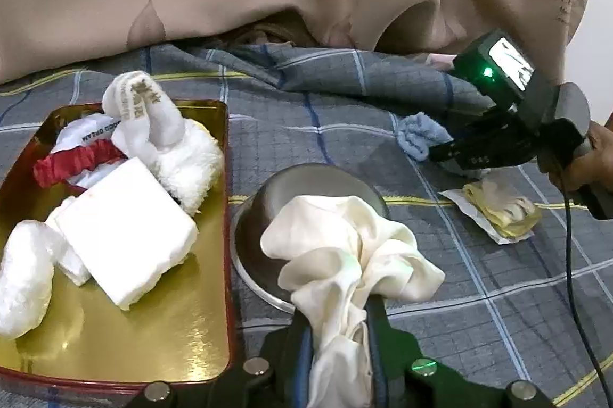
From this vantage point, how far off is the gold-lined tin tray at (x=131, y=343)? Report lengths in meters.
0.153 m

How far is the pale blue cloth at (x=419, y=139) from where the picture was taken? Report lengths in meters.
0.350 m

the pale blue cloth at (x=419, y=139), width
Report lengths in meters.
0.051 m

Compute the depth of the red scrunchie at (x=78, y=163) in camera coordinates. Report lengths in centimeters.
18.3 cm

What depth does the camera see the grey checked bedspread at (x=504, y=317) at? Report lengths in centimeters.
23.2 cm

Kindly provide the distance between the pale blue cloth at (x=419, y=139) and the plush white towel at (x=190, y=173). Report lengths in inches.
9.7 in

